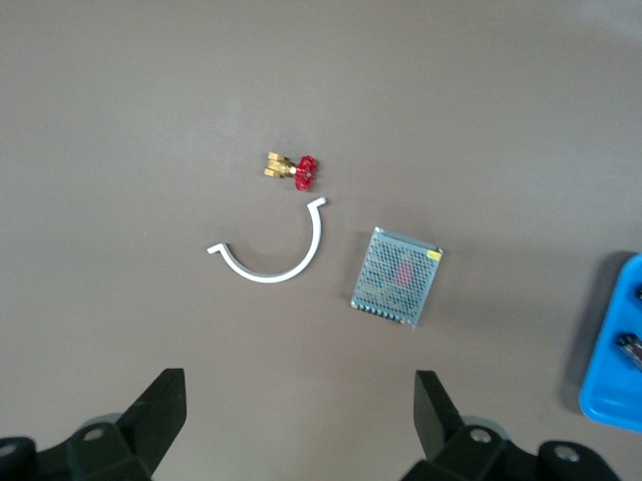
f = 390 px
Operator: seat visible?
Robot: no
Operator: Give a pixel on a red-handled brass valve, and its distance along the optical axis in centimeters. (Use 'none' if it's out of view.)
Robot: (294, 168), 57.3 cm
